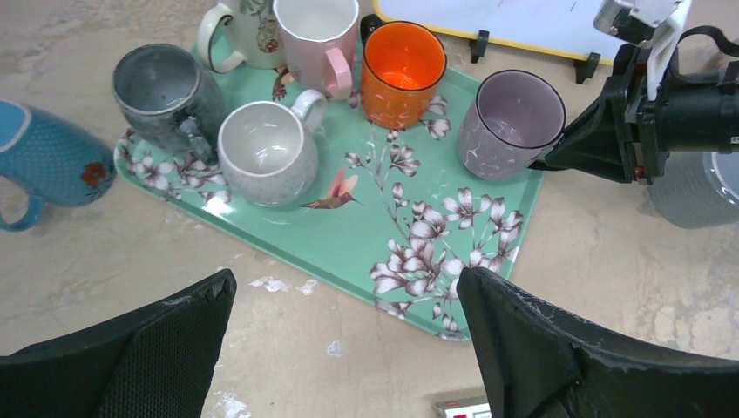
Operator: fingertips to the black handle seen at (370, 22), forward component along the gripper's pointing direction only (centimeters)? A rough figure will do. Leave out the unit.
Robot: 35
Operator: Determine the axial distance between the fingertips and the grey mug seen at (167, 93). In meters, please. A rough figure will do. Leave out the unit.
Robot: 0.25
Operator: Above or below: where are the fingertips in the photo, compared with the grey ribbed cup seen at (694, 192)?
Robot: below
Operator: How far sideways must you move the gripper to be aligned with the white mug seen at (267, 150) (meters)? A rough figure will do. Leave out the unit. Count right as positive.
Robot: -0.10
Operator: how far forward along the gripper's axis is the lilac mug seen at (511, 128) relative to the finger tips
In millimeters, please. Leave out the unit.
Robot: 262
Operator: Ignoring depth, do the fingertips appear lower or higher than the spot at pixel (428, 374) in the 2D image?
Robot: higher
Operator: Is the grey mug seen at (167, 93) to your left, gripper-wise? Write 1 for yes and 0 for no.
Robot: 1
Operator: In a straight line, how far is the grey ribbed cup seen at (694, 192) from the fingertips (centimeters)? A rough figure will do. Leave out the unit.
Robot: 45
